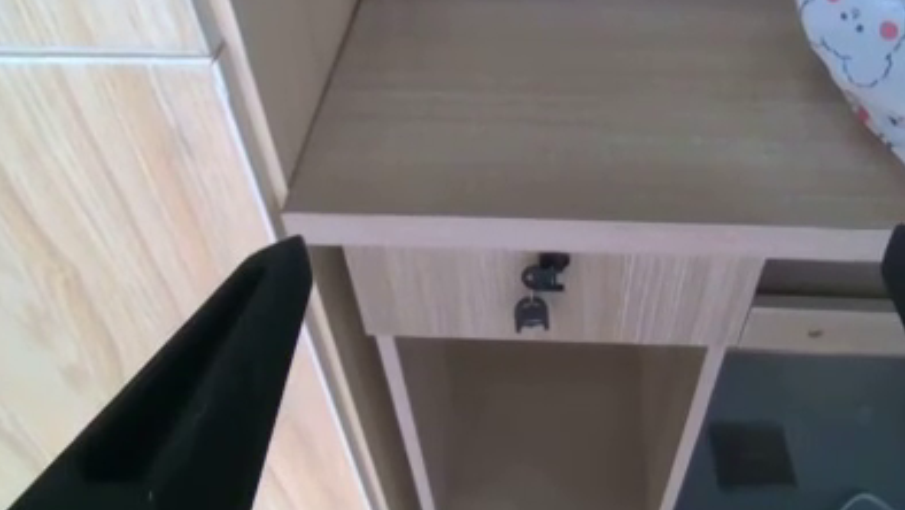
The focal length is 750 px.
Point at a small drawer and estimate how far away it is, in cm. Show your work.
Location: (439, 295)
Endpoints: (358, 291), (750, 302)
Span in the image = √((750 − 358)² + (302 − 291)²) = 392 px
Physical span ≈ 28.9 cm
Distance from the camera = focal length × physical span ÷ span in the image = 750 × 28.9 ÷ 392 = 55.3 cm
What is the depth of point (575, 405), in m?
1.051
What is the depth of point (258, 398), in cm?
10.7
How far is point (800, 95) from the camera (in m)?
0.561
